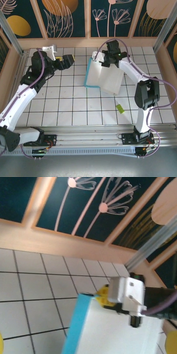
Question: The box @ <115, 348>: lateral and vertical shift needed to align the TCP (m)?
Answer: right by 0.072m and down by 0.224m

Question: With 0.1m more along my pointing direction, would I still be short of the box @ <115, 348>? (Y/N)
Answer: Y

